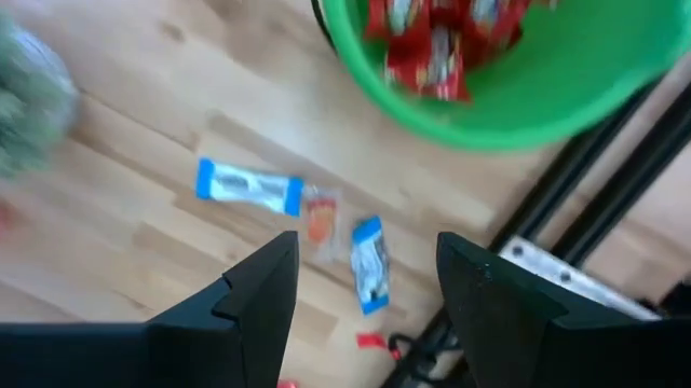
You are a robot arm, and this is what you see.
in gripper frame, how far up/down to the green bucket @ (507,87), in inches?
up 1.6 in
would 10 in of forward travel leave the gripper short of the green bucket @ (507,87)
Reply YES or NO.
NO
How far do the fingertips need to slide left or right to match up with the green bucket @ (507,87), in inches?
right 3.7 in
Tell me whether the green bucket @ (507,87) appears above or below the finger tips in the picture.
above
